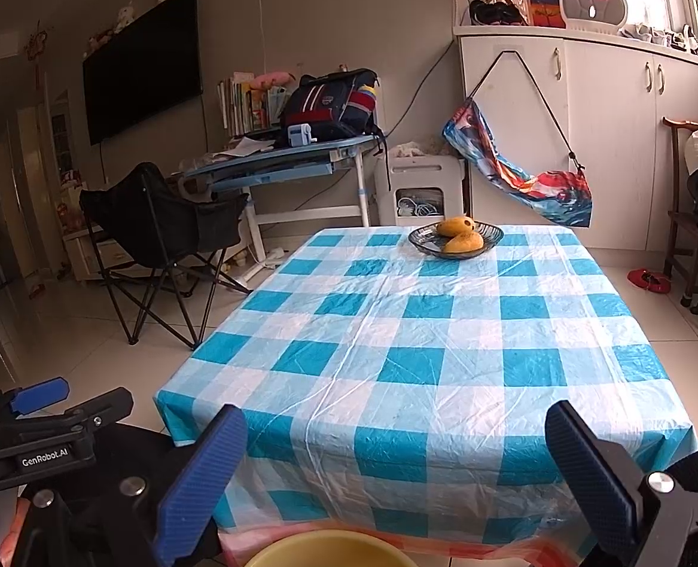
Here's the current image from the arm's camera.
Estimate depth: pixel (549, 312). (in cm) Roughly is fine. approximately 36cm
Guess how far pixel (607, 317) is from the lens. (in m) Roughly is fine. approximately 0.32m
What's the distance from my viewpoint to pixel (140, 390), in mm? approximately 1066mm
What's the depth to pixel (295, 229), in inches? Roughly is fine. approximately 75in
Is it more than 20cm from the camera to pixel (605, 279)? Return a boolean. true
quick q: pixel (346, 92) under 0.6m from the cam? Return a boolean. false
